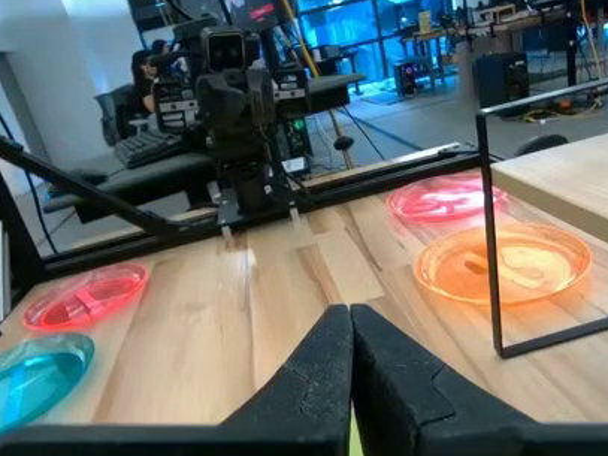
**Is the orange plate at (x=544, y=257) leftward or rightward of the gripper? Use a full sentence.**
Relative to my fingers, the orange plate at (x=544, y=257) is on my right.

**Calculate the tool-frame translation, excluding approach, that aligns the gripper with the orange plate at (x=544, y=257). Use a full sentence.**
To center the orange plate at (x=544, y=257) on the tool axis, the gripper moves 220 mm to the right and 125 mm down.

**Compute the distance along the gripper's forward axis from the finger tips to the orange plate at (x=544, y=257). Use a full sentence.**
Along where the gripper points, the separation between its tips and the orange plate at (x=544, y=257) is 337 mm.

